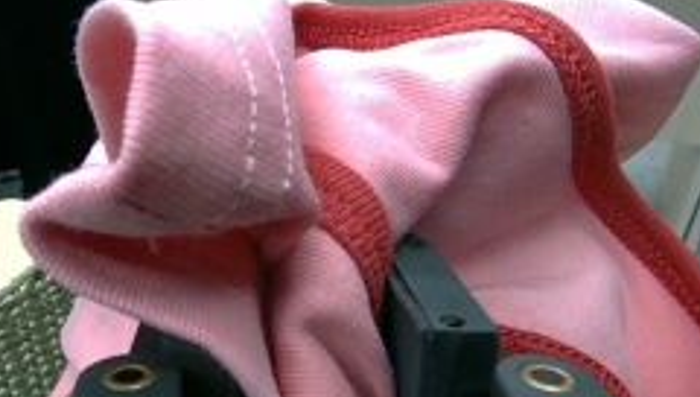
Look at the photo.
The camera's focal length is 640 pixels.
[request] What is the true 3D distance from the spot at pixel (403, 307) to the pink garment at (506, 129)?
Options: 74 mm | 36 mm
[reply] 36 mm
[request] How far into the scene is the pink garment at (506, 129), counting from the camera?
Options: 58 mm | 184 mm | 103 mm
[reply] 103 mm
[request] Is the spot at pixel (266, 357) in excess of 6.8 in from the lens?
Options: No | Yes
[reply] No
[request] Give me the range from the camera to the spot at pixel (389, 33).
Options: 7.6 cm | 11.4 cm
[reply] 11.4 cm
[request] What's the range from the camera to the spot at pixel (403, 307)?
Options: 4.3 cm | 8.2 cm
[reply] 8.2 cm
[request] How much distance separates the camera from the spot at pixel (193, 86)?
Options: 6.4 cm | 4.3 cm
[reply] 6.4 cm
